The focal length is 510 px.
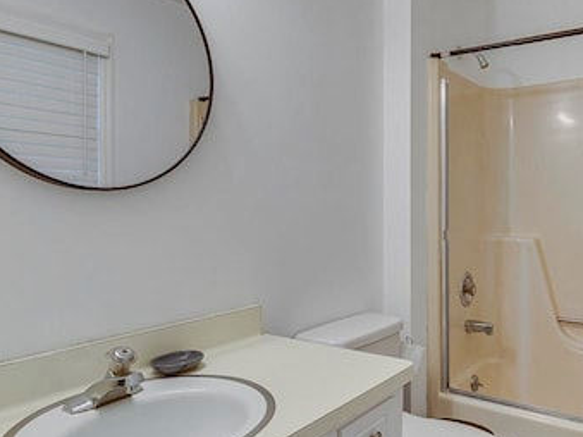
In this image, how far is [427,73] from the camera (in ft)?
6.97

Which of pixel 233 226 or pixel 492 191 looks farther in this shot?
pixel 492 191

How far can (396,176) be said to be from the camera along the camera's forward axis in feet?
6.81

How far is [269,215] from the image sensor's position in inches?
63.3

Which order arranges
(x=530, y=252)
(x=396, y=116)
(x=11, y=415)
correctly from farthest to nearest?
(x=530, y=252) > (x=396, y=116) > (x=11, y=415)

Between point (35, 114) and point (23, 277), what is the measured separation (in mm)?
331

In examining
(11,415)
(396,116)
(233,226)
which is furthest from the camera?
(396,116)

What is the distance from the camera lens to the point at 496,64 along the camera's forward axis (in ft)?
8.20

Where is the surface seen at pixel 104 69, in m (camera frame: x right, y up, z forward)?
(-0.41, 0.34, 1.25)

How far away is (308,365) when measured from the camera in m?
1.24

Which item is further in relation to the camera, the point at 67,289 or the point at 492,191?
the point at 492,191

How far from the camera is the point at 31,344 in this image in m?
1.12

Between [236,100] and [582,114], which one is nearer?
[236,100]

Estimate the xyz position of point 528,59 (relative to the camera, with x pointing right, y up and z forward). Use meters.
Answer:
(1.25, 0.84, 2.54)

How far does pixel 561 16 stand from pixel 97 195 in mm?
2444

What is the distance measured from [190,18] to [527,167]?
6.22 feet

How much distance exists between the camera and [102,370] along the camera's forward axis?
1.20 m

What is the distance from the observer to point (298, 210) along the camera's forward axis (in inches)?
67.2

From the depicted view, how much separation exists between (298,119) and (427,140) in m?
0.71

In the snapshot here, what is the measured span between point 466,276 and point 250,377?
1427mm

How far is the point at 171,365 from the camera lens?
1219 mm

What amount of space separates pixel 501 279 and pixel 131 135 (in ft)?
6.35

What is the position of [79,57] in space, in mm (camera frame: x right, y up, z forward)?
(-453, 353, 1215)
